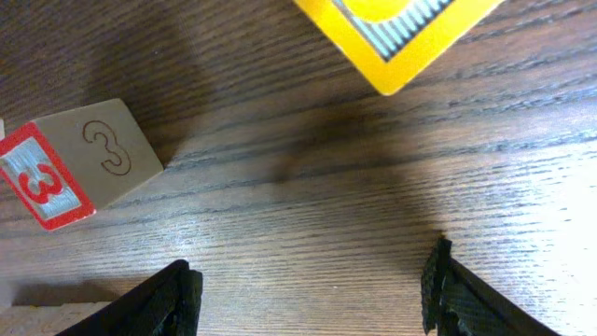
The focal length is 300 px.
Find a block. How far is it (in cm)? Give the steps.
Position in the image: (77, 157)
Opposite edges: (49, 115), (104, 207)
Span in pixels = sqrt((104 - 49)**2 + (207 - 115)**2) = 107 px
Actual span ~ 2.9 cm
Distance = focal length * actual span / span in pixels = 300 * 2.9 / 107 = 8.1 cm
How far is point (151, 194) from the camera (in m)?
0.121
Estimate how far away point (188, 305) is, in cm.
8.9
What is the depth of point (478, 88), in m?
0.074
